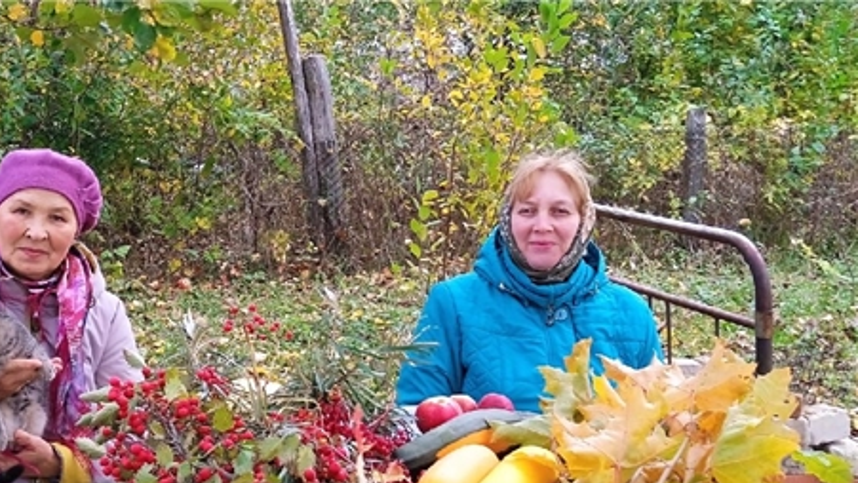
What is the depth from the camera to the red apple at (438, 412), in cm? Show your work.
Opposite edges: (417, 425), (459, 404)
Actual size parallel to the image plane ~ 9.0 cm
Size in pixels = sqrt((459 - 417)**2 + (425 - 404)**2) = 47 px
Focal length ~ 1040 px
Distance from the camera = focal length * actual size / size in pixels = 1040 * 9.0 / 47 = 199.1 cm
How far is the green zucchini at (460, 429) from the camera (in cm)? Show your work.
Opposite edges: (407, 467), (524, 411)
Actual size parallel to the image plane ~ 23.1 cm
Size in pixels = sqrt((524 - 407)**2 + (467 - 411)**2) = 130 px
Distance from the camera = focal length * actual size / size in pixels = 1040 * 23.1 / 130 = 184.8 cm
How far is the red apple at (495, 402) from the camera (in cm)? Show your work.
Opposite edges: (477, 402), (513, 404)
Actual size parallel to the image plane ~ 7.3 cm
Size in pixels = sqrt((513 - 477)**2 + (404 - 402)**2) = 36 px
Distance from the camera = focal length * actual size / size in pixels = 1040 * 7.3 / 36 = 210.9 cm
